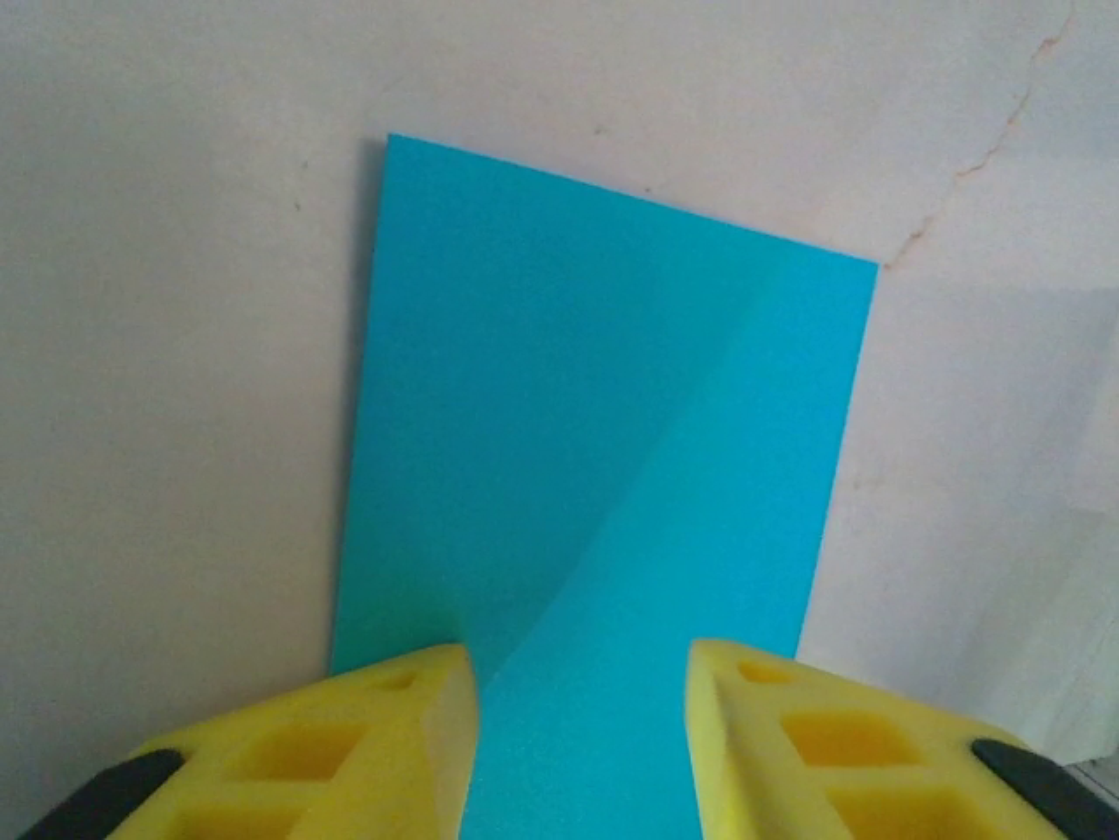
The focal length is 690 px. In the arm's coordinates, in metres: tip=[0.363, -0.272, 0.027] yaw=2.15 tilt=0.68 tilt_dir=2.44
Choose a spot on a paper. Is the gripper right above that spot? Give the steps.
Paper: at (607, 377)
Spot straight below the gripper: (536, 647)
Error right in the picture ≈ 0.012 m
Error up in the picture ≈ 0.039 m
Picture right, in the arm's axes = (cos(yaw), sin(yaw)) = (cos(2.15), sin(2.15)) = (-0.547, 0.837)
Picture up, in the arm's axes = (-sin(yaw), cos(yaw)) = (-0.837, -0.547)
Move = error right * picture right + error up * picture up = 0.012 * (-0.547, 0.837) + 0.039 * (-0.837, -0.547) = (-0.039, -0.011) m
Goal = tip + move = (0.363, -0.272) + (-0.039, -0.011) = (0.324, -0.283) m
Distance to move = sqrt((-0.039)^2 + (-0.011)^2) = 0.041 m
Lined up (within 0.02 m)? 0.041 >= 0.02, so no
